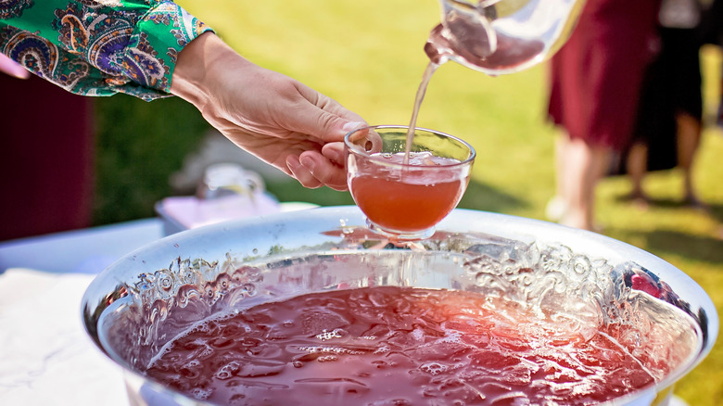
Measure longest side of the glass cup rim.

87 millimeters

